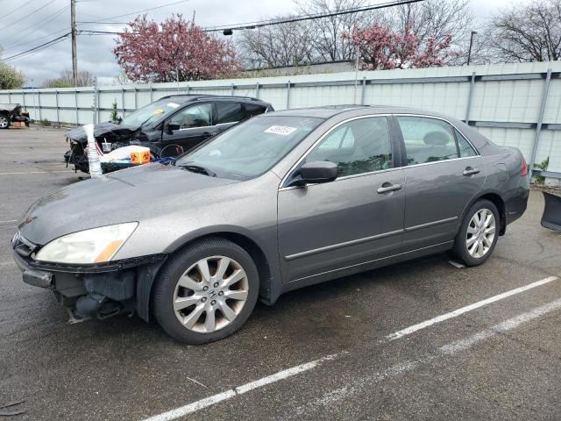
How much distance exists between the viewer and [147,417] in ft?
7.91

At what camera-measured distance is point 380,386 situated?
2.72 m

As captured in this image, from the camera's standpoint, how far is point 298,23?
3900 cm

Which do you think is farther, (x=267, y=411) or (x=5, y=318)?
(x=5, y=318)

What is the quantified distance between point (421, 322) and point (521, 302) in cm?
107

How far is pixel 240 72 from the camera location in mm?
30250

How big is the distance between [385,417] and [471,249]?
271 cm

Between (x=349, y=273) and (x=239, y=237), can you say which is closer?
(x=239, y=237)

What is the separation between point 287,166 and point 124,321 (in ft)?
5.48

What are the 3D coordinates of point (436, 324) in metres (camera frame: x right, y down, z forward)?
(1.18, 0.86, 3.52)

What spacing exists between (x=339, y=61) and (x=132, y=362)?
24695 millimetres

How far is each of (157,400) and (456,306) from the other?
2.51 metres

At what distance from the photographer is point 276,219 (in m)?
3.26

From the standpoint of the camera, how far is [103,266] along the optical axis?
2723mm

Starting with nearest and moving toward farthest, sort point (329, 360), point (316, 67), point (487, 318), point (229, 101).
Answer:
1. point (329, 360)
2. point (487, 318)
3. point (229, 101)
4. point (316, 67)

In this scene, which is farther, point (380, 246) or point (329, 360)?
point (380, 246)

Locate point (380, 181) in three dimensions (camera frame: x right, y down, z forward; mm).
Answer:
(828, -242, 3818)

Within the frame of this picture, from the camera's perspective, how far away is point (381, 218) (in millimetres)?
3818

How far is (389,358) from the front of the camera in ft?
9.92

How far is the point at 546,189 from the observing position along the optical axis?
9.25 meters

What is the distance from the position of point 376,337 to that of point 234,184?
148 centimetres

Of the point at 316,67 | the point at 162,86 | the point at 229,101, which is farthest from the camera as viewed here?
the point at 316,67

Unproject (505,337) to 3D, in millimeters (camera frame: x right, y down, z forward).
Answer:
(1620, 913, 3334)
